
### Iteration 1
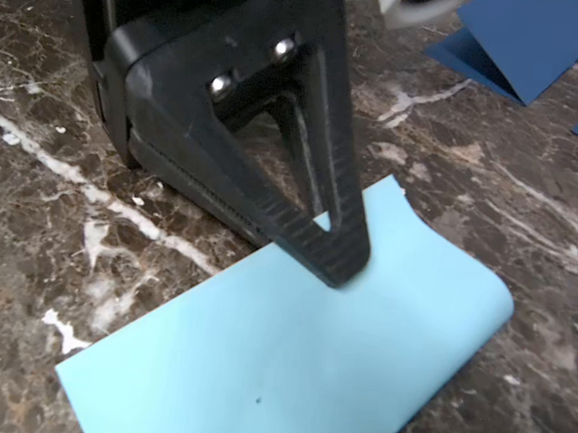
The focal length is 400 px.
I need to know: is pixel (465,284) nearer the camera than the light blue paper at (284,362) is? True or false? false
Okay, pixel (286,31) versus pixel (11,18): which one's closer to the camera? The closer one is pixel (286,31).
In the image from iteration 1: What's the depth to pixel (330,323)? Approximately 4.6 in.

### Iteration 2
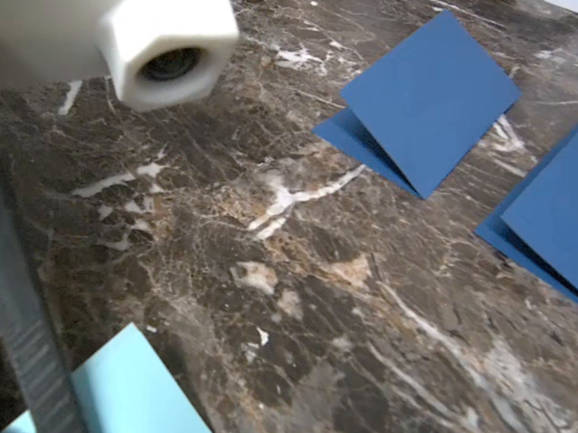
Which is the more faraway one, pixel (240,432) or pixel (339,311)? Pixel (339,311) is more distant.
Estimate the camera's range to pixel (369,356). It's 5.3 in away.
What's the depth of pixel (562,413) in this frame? The camera is 5.5 in from pixel (562,413).

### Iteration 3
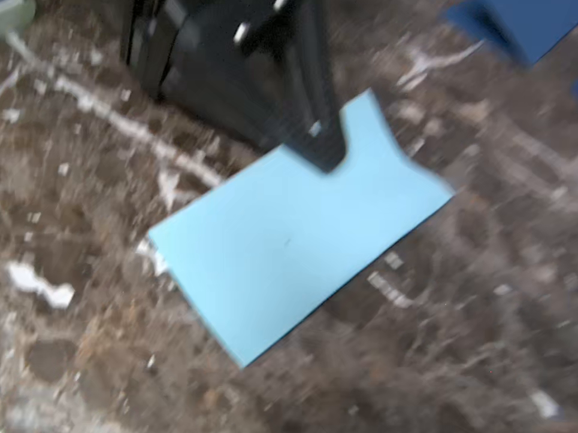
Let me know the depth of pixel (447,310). Maybe 6.7 in.
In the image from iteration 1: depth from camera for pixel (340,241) The camera is 4.8 in from pixel (340,241).

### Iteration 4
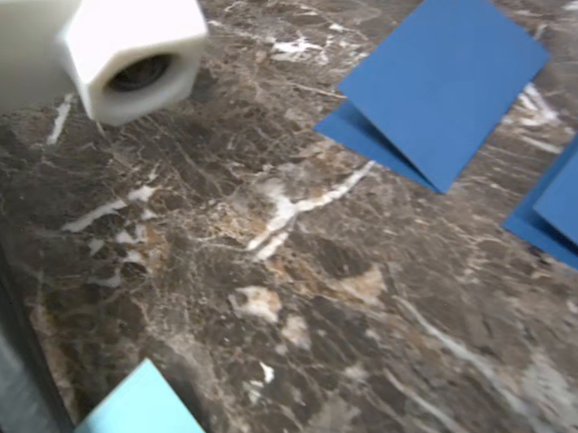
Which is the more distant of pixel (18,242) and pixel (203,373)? I'd go with pixel (18,242).

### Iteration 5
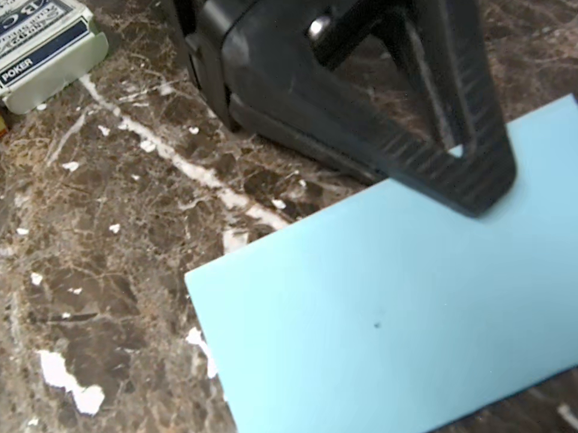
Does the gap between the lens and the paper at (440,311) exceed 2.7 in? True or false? true
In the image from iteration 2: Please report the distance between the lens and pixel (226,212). Pixel (226,212) sits about 6.4 in away.

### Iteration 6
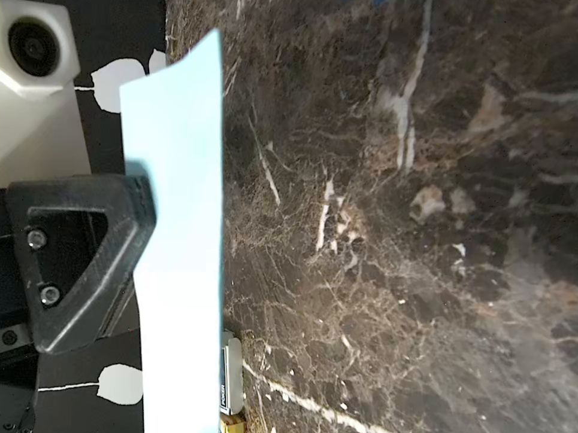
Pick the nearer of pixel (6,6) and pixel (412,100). Pixel (6,6), I think.
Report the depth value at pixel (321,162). About 9.7 in.
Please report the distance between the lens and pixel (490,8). 6.4 in, roughly.
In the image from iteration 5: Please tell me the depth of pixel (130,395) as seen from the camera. Depth: 4.2 in.
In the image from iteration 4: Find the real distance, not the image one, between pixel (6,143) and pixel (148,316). approx 4.7 in
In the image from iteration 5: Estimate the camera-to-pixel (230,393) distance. Depth: 4.1 in.
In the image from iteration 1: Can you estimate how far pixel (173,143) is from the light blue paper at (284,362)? It's about 2.5 in.
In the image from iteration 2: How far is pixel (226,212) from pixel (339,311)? 2.2 in
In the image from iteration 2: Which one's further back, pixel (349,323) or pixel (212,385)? Pixel (349,323), by depth.
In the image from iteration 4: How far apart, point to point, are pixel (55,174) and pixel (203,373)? Roughly 4.3 in in a straight line.
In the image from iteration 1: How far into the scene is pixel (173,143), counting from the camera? Maybe 4.2 in.
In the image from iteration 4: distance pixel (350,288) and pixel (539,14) Best guess: 9.1 in.
